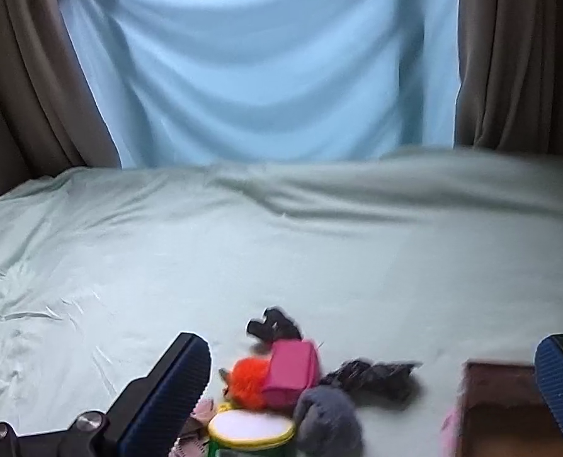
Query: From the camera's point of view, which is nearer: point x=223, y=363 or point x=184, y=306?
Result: point x=223, y=363
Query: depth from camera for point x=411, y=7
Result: 83.8 cm
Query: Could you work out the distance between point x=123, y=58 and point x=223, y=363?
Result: 104.2 cm
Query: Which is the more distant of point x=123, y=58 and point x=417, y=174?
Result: point x=123, y=58
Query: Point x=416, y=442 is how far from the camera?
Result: 40.8 cm
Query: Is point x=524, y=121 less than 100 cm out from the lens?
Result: yes
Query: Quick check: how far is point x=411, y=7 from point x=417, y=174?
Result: 47.2 cm
